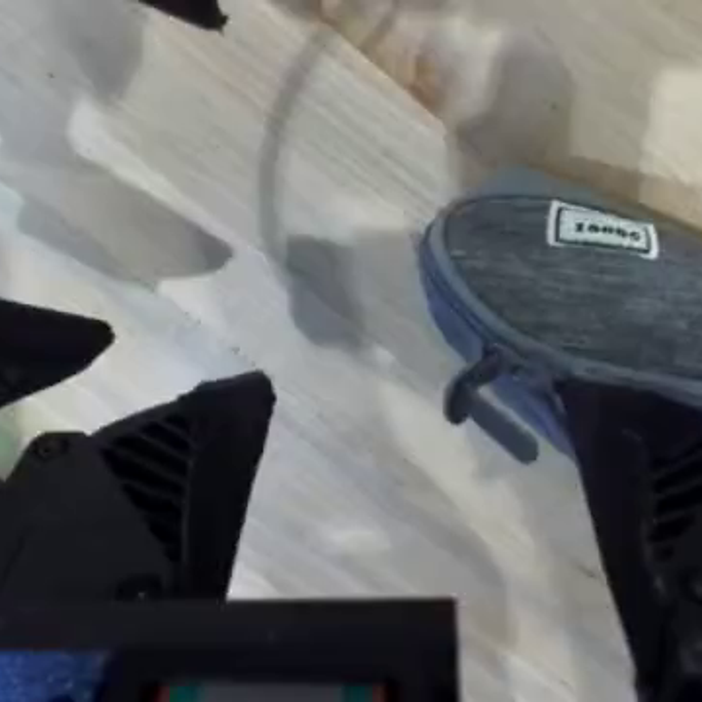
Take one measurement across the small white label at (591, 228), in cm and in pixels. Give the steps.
Physical span ~ 3.7 cm
Opposite edges: (548, 222), (656, 237)
Span in the image = sqrt((656 - 548)**2 + (237 - 222)**2) = 109 px
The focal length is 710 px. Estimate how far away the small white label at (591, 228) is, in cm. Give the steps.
Depth = focal length * physical span / span in the image = 710 * 3.7 / 109 = 24.1 cm
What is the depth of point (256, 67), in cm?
27.9
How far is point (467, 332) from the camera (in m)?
0.235
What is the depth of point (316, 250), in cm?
30.6
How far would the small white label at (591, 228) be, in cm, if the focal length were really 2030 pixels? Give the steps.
Depth = focal length * physical span / span in the image = 2030 * 3.7 / 109 = 68.9 cm
